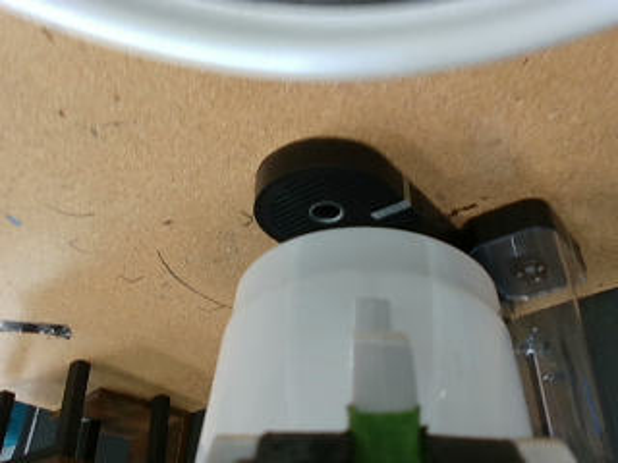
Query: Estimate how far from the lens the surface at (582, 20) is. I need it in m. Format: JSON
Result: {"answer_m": 0.142}
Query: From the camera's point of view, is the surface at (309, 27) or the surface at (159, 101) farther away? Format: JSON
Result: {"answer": "surface at (159, 101)"}
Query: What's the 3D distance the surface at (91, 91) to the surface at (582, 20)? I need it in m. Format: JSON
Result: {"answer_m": 0.350}
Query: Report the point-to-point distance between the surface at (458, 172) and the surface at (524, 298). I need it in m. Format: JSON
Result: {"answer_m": 0.116}
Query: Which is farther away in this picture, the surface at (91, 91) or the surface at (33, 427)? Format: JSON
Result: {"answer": "surface at (33, 427)"}
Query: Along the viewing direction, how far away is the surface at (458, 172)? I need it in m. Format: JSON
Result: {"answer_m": 0.480}
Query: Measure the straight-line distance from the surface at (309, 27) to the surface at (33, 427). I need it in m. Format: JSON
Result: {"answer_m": 1.223}
